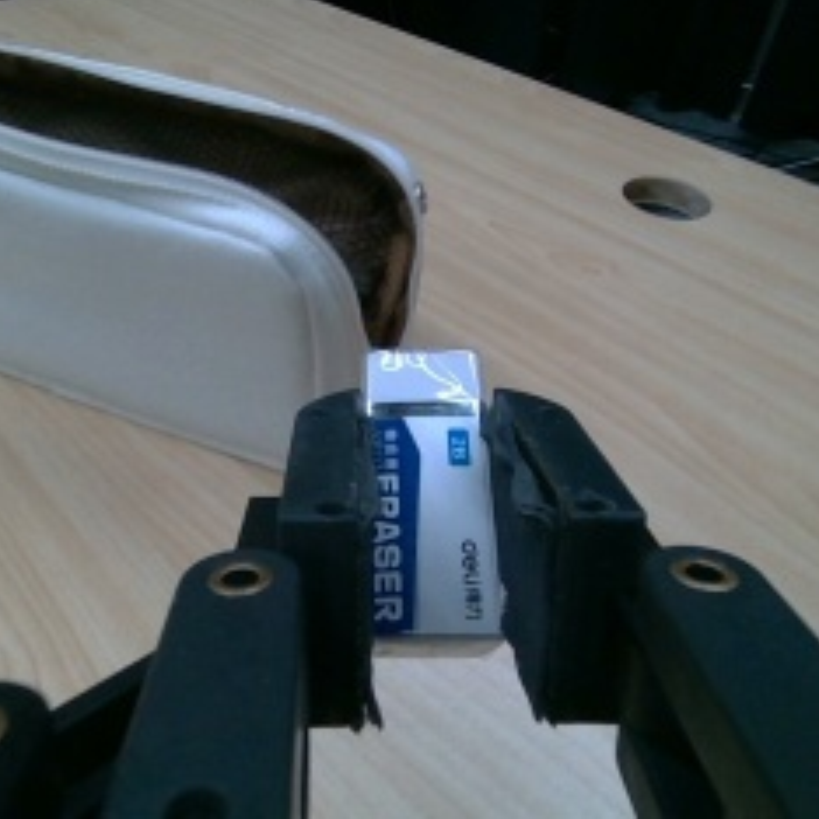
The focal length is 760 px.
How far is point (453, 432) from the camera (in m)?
0.091
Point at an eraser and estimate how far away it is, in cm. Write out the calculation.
Position in the image: (425, 495)
Endpoints: (427, 352), (440, 636)
Size in the image = √((440 - 427)² + (636 - 352)²) = 284 px
Actual size ≈ 3.4 cm
Distance = focal length · actual size / size in the image = 760 · 3.4 / 284 = 9.1 cm
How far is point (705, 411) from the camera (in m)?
0.302
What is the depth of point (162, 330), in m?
0.236
